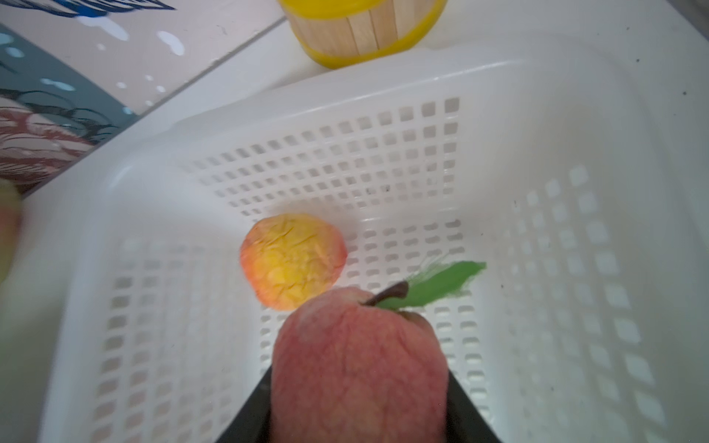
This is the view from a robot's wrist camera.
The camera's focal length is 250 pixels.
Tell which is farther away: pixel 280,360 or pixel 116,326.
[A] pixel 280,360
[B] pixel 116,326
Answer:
B
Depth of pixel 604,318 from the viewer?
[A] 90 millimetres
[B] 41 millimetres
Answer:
A
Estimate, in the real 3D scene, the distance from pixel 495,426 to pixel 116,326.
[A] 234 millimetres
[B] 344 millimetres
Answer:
A
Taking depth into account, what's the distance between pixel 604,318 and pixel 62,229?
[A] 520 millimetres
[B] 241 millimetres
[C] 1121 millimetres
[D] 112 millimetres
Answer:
A
